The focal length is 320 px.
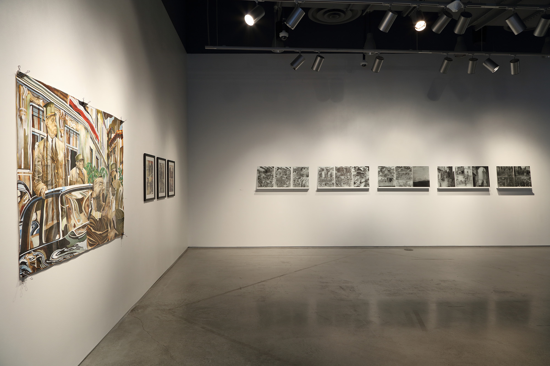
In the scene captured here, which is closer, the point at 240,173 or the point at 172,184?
the point at 172,184

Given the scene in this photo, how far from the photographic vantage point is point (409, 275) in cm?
536

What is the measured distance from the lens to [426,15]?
768cm

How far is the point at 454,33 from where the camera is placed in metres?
7.81

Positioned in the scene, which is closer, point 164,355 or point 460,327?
point 164,355

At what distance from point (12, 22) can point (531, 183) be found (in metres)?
9.66

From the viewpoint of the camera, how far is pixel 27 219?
2061mm

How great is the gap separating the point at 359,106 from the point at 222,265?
4815 millimetres

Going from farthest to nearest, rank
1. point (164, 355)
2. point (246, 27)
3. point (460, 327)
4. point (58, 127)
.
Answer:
point (246, 27) > point (460, 327) > point (164, 355) > point (58, 127)

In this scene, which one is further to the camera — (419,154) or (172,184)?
(419,154)

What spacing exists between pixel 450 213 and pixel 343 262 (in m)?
3.24

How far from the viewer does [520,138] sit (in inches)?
306

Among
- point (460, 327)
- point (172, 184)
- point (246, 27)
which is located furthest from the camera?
point (246, 27)

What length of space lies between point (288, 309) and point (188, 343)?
4.26 ft

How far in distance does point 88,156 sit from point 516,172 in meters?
8.87

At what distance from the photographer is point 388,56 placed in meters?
7.78

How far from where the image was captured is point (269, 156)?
768 cm

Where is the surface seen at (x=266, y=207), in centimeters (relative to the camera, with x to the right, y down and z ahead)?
(-20, 57, 765)

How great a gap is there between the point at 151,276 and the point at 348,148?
5.15m

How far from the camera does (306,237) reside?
25.2 feet

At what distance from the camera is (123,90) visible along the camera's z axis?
3.76m

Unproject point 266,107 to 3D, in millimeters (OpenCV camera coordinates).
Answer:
(-212, -1795, 7711)

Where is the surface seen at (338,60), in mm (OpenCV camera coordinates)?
(1521, -2923, 7758)
